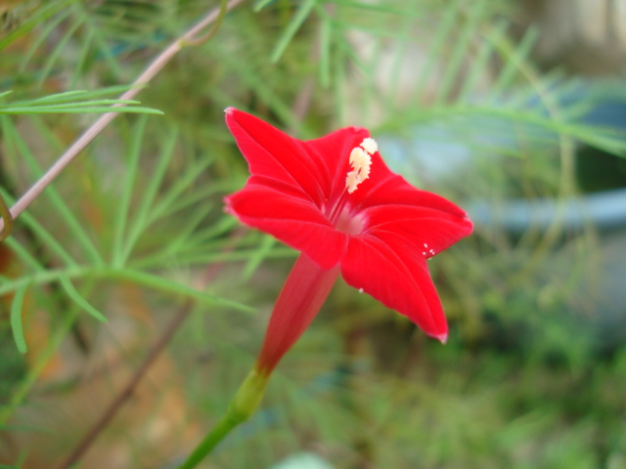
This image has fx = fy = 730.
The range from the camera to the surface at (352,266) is 0.04m.
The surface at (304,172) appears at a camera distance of 0.05m.
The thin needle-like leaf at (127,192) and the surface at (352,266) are 0.03m apart.
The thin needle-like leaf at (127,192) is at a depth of 0.07m.
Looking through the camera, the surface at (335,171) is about 0.06m away.
